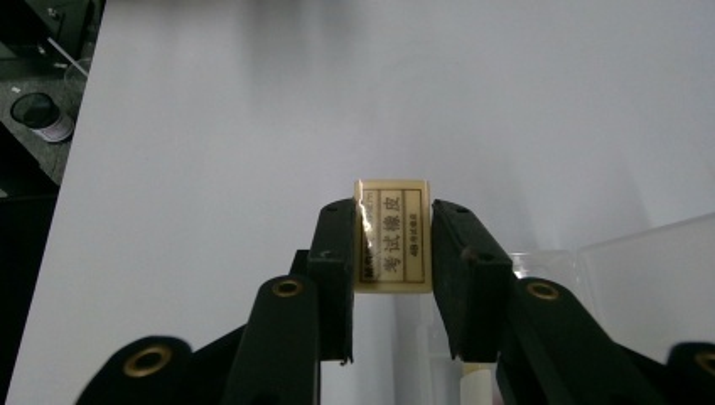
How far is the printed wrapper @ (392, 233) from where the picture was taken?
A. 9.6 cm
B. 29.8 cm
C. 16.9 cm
A.
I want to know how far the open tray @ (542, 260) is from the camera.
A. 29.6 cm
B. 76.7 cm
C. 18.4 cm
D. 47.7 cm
C.
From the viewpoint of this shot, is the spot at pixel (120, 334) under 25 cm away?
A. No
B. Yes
B.
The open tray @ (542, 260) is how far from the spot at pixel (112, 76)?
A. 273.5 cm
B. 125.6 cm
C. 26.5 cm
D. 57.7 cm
C.
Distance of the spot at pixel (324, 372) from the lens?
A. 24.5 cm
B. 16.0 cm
B.
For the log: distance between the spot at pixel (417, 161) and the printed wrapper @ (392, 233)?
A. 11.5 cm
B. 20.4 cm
A.
